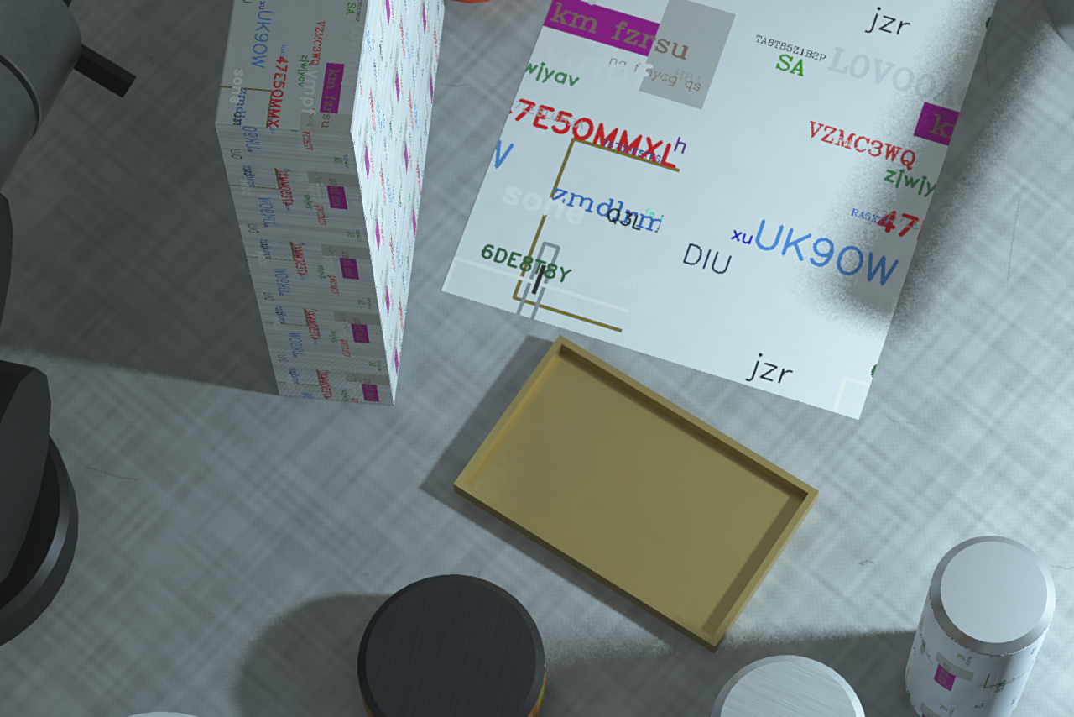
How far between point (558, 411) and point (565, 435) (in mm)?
12

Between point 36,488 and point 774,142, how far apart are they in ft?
1.317

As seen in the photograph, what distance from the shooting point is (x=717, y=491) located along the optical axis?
1.572m

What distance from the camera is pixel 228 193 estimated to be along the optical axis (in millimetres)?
1639

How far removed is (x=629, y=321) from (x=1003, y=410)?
183 mm

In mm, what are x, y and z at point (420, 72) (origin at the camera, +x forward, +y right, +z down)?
(1581, -55, -135)

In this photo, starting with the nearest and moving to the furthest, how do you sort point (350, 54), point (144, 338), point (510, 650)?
point (350, 54) → point (510, 650) → point (144, 338)

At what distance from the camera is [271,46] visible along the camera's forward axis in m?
1.338

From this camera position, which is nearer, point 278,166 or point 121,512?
point 278,166

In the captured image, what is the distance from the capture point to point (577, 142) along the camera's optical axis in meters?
1.646

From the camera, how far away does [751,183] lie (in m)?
1.636

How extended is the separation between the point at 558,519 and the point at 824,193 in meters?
0.213

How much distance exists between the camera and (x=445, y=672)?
59.37 inches

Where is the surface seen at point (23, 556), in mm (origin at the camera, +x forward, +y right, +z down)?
(1532, -235, 90)

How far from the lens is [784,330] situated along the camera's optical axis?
160.6cm

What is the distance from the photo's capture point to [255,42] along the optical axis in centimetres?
133.9
